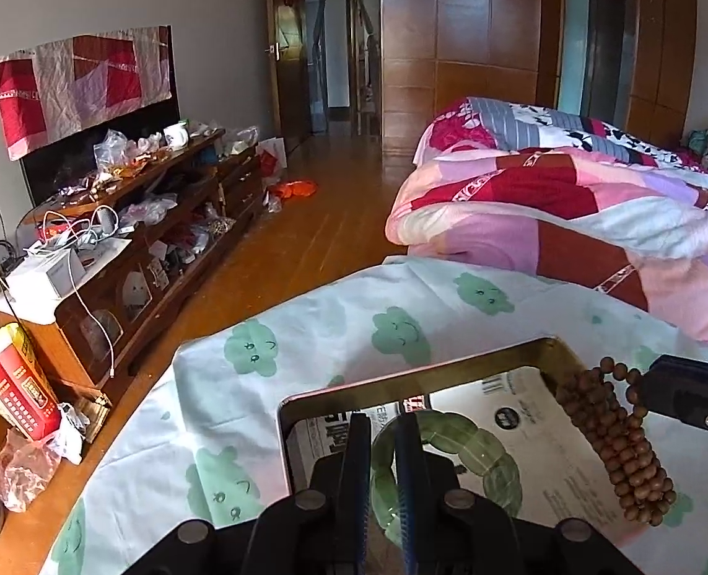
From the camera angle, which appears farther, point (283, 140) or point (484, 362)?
point (283, 140)

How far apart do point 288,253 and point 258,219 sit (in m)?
0.456

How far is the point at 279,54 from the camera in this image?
2625 millimetres

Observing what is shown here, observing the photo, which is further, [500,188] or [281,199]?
[281,199]

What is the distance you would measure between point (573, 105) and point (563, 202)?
10.394 ft

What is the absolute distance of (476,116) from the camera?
3.971ft

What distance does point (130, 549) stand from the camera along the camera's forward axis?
15.5 cm

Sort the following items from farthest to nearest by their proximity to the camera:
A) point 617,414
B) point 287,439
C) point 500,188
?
1. point 500,188
2. point 287,439
3. point 617,414

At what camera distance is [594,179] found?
670 mm

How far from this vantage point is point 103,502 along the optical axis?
0.583 ft

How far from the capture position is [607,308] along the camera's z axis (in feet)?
1.022

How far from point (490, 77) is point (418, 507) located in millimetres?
3003

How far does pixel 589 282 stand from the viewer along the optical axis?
459mm

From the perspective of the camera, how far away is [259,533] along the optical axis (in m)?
0.064

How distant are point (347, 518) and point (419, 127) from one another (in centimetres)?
303.1

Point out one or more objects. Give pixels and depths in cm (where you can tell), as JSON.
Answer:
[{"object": "cluttered wooden cabinet", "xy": [139, 246], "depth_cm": 108.3}, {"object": "green jade bangle", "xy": [474, 460]}, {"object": "bead bracelet", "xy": [616, 445]}, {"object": "patchwork quilt", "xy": [622, 222], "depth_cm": 57.6}, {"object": "open gold tin", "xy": [437, 379], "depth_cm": 23.5}]

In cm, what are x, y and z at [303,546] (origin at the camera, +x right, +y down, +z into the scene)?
(-1.1, 5.2, 6.4)

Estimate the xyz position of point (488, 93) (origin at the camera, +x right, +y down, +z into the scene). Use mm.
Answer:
(973, -1482, 2479)
